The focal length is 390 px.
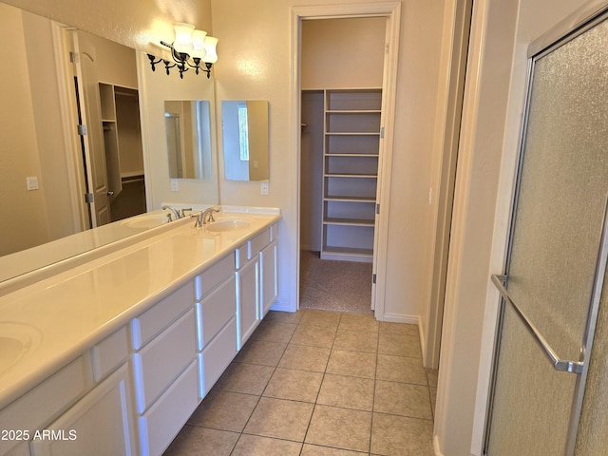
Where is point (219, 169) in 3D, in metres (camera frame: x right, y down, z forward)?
(-0.72, -0.50, 3.35)

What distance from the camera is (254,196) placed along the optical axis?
333cm

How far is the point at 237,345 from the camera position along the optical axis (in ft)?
8.13

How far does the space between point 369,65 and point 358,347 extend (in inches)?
122

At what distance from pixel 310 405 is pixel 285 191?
66.8 inches

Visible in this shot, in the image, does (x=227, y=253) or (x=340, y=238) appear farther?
(x=340, y=238)

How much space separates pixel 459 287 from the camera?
5.19 ft

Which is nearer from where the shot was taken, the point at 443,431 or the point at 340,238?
the point at 443,431

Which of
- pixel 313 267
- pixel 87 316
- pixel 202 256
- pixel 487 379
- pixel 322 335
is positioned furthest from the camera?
pixel 313 267

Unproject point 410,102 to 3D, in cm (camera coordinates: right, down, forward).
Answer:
(80, -94, 293)

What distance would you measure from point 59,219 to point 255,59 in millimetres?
1987

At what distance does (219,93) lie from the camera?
322cm

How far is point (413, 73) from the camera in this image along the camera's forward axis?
2889 millimetres

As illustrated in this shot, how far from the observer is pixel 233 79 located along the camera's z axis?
125 inches

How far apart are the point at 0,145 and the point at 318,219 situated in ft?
12.9

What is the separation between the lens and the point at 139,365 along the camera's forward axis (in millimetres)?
1451

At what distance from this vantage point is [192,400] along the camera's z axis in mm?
1890

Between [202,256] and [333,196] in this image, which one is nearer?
[202,256]

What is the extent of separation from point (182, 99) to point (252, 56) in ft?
2.20

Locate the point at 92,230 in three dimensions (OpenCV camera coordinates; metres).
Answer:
(-1.05, 0.01, 1.96)

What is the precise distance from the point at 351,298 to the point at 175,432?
2280 mm

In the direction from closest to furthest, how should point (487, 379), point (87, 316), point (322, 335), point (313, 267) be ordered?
point (87, 316) → point (487, 379) → point (322, 335) → point (313, 267)

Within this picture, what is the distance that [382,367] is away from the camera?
8.59 feet
